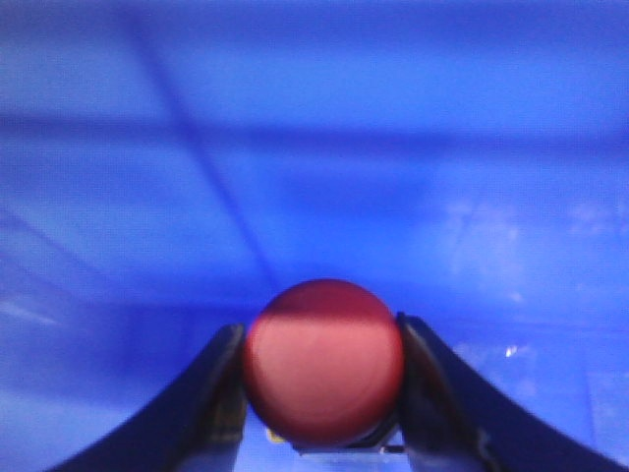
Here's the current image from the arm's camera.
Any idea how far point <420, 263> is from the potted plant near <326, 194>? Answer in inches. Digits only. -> Not in frame.
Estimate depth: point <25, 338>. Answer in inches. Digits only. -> 7.3
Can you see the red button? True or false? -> True.
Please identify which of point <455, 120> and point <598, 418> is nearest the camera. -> point <455, 120>
